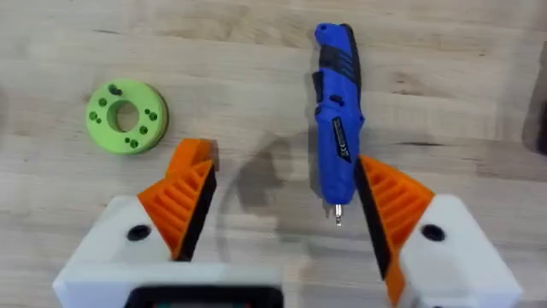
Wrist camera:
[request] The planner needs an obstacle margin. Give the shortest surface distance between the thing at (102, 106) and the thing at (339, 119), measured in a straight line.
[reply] 0.17 metres
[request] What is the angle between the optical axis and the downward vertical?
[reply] 1°
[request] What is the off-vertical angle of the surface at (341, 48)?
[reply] 87°
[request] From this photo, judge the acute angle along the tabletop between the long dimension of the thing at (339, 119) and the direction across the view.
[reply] 87°
